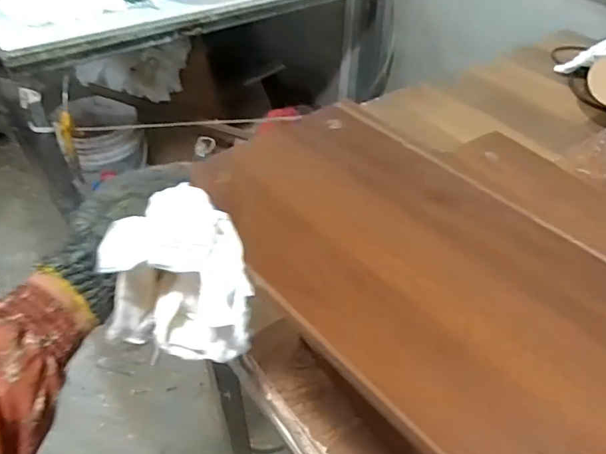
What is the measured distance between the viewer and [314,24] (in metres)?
2.179

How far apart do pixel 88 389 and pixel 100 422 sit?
97 millimetres

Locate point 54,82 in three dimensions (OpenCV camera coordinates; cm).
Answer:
(-55.2, -32.2, 112.4)

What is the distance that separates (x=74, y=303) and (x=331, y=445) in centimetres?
27.9

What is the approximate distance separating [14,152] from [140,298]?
2113 millimetres

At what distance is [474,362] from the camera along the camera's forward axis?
0.282 m

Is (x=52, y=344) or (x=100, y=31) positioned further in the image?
(x=100, y=31)

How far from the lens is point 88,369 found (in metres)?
1.430

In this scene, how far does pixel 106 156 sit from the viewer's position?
1629mm

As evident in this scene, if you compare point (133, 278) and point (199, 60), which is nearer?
point (133, 278)

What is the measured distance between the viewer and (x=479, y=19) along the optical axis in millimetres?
1496

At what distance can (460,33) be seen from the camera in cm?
155.0

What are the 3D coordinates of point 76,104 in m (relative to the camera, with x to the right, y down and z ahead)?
(-0.799, -0.435, 1.786)

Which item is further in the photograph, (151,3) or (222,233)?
(151,3)

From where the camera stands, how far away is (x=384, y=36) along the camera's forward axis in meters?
1.690

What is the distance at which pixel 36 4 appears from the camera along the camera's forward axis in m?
1.201

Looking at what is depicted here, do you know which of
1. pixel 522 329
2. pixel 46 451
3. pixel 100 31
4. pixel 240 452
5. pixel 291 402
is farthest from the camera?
pixel 46 451

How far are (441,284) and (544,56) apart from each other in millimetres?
981

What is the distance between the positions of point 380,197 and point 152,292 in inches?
7.30

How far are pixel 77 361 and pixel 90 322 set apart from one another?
1.251 metres

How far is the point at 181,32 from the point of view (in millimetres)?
1235

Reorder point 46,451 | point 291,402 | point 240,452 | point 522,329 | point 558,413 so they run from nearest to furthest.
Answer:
point 558,413, point 522,329, point 291,402, point 240,452, point 46,451

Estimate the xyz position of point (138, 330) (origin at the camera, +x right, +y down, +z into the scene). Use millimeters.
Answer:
(-118, 74, 361)
